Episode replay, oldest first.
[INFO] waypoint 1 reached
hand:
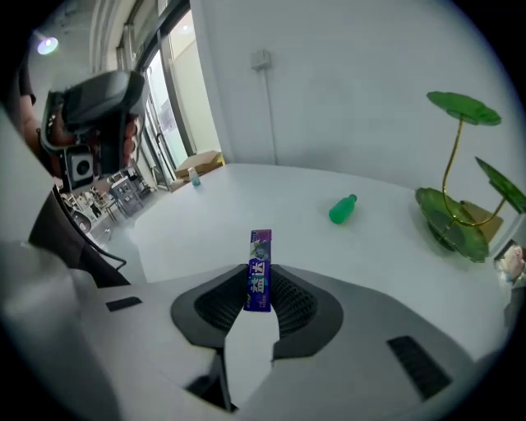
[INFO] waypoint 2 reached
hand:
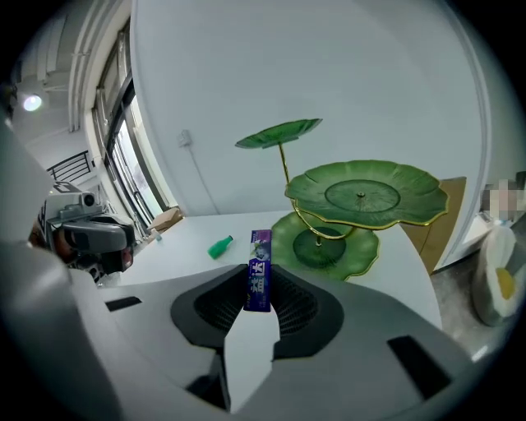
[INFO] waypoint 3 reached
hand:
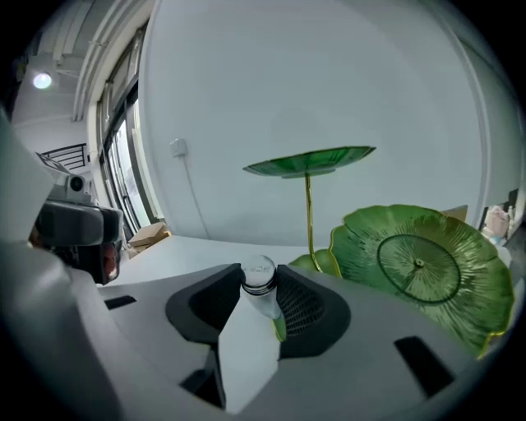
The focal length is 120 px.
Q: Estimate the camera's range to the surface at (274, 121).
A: 42.0 centimetres
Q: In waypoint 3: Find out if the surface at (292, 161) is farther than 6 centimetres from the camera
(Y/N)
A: Y
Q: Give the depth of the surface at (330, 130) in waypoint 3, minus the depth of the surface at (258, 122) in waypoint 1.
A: -19.9 centimetres
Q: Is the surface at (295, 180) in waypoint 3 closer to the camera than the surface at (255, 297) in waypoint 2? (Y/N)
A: N
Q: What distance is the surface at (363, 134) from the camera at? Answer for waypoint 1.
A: 37.5 centimetres
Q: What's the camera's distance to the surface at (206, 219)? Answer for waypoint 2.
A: 71.6 centimetres
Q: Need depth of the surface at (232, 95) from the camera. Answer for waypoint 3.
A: 41.8 centimetres
